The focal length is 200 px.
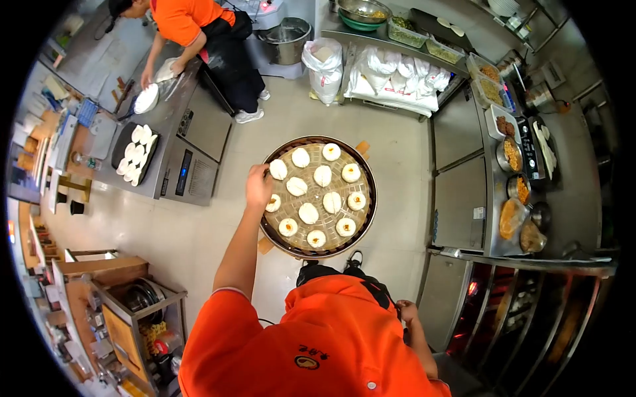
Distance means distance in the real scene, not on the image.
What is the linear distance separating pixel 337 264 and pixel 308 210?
2.807 feet

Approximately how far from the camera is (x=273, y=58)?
54.39 inches

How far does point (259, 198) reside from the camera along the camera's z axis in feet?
1.808

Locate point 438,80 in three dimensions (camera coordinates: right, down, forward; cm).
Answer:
(81.7, -75.0, 103.4)

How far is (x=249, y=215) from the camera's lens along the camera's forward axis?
511 mm

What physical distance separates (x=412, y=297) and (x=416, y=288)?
0.285ft

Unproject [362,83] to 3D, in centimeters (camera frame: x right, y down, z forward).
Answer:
(33.9, -80.2, 131.9)

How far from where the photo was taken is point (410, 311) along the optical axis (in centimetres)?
55.8

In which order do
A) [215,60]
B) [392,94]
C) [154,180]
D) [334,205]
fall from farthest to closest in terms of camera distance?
[392,94]
[215,60]
[154,180]
[334,205]

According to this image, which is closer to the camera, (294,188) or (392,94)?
(294,188)

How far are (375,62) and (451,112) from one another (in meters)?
0.716

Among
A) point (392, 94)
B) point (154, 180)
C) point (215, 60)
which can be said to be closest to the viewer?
point (154, 180)

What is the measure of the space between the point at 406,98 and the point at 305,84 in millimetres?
917

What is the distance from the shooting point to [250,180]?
583mm

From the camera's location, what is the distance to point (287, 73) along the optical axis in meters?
1.638

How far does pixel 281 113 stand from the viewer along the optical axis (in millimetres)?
1655

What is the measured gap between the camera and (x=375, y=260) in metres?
1.421

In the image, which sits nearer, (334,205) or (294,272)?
(334,205)

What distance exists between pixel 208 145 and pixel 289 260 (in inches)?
39.24

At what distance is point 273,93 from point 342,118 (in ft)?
2.219

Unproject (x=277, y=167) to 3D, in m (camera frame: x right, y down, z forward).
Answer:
(-0.140, -0.091, 0.711)

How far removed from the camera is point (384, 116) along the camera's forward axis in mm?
1635

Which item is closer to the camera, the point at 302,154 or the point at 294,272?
the point at 302,154
